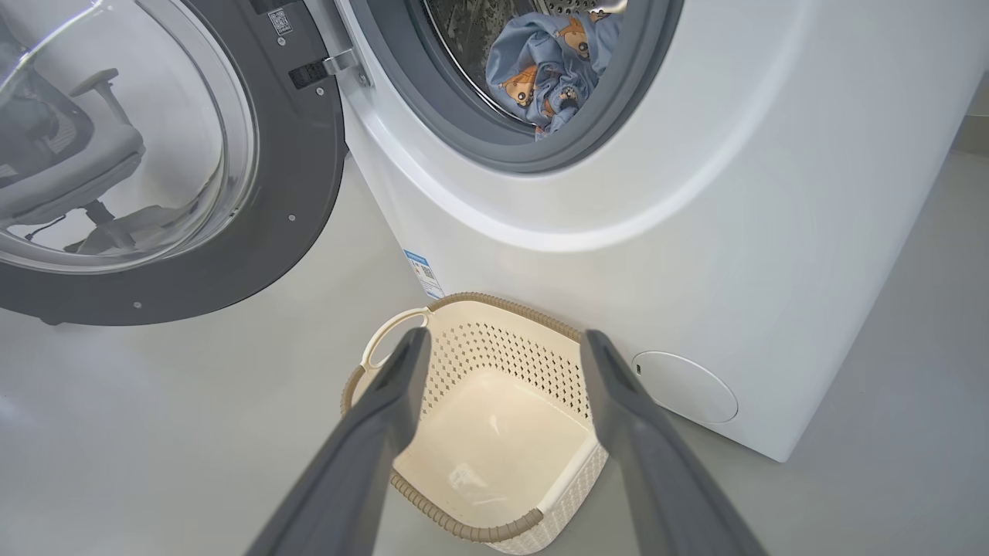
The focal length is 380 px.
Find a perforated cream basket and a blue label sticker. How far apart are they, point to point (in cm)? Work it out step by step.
Perforated cream basket: at (496, 472), depth ~ 44.8 cm
Blue label sticker: at (420, 265), depth ~ 63.3 cm
Offset in the image plane ~ 28.3 cm
Depth offset = 63.3 - 44.8 = 18.5 cm
Straight-line distance = sqrt(offset in the image plane**2 + depth offset**2) = sqrt(28.3**2 + 18.5**2) = 33.8 cm
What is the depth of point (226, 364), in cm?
73.1
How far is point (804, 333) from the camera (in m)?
0.245
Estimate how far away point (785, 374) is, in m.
0.277
